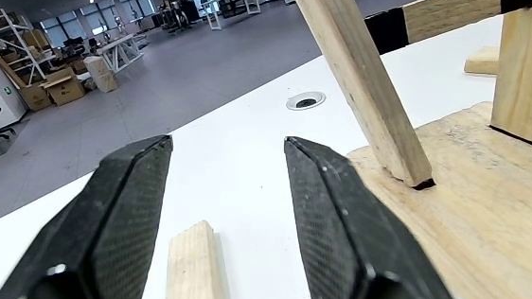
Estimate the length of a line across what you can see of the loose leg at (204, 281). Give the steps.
True size ≈ 4.5 cm
Endpoints: (167, 281), (227, 281)
Size in pixels = 227 - 167 = 60 px
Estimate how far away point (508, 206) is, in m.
0.167
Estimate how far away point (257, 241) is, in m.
0.238
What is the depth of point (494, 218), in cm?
16.4
